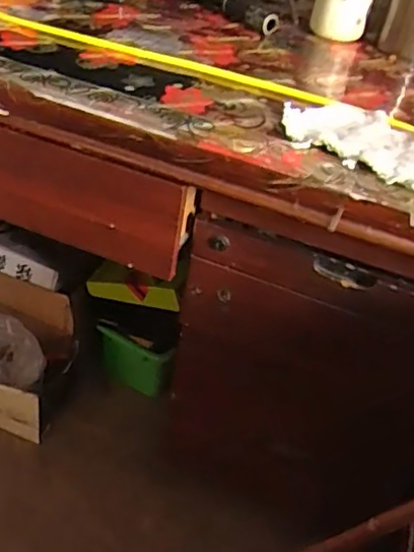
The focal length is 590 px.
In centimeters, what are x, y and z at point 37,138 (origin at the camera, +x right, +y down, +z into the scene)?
(-19.4, -15.7, 66.4)

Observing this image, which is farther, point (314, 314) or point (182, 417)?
point (182, 417)

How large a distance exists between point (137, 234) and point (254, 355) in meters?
0.240

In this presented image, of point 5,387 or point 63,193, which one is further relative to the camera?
point 5,387

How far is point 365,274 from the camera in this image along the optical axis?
66.7cm

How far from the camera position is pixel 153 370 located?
121.7 centimetres

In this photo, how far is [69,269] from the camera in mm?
1158

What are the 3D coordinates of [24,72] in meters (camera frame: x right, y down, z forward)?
(-0.203, -0.226, 0.646)

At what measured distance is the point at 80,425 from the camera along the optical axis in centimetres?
114.6

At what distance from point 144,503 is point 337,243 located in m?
0.650

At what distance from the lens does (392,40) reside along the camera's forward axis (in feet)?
2.906

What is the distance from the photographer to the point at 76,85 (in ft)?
2.107

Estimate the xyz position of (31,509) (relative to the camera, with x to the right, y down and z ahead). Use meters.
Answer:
(-0.318, 0.425, 1.055)

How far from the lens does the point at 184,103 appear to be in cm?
65.8

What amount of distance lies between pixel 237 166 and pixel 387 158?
148 mm

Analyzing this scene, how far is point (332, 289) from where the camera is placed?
27.09 inches

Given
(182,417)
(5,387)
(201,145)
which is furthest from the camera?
(5,387)

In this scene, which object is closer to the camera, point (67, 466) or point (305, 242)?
point (305, 242)

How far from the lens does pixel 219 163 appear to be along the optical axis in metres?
0.597

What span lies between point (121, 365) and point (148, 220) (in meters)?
0.623

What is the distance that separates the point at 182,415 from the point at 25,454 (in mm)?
366

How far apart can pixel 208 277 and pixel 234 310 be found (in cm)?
6.0

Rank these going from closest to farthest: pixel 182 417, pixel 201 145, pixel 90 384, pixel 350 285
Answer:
1. pixel 201 145
2. pixel 350 285
3. pixel 182 417
4. pixel 90 384
